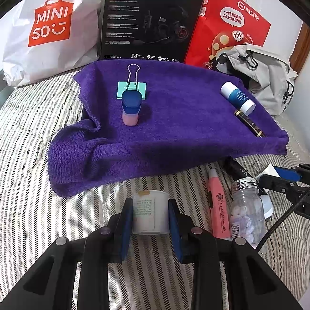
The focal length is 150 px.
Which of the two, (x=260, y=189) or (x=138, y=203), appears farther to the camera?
(x=260, y=189)

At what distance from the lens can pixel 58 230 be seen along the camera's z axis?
9.5 centimetres

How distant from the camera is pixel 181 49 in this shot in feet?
0.958

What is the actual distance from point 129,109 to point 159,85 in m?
0.127

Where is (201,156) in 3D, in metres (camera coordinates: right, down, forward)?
(0.047, 0.001, 0.144)

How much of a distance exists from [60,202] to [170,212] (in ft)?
0.329

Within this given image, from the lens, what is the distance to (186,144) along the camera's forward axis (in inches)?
4.98

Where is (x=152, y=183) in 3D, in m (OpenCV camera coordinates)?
(-0.003, 0.028, 0.140)

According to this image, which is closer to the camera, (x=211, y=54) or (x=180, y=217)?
(x=180, y=217)

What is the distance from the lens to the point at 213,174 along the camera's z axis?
149 millimetres

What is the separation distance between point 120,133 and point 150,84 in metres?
0.130

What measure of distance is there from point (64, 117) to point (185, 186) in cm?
18.0

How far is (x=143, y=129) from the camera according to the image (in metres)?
0.170

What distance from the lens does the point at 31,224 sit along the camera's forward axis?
89mm

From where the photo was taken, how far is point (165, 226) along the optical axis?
0.097 meters

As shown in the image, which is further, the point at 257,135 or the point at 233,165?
the point at 257,135

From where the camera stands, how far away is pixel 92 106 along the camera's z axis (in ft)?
0.455
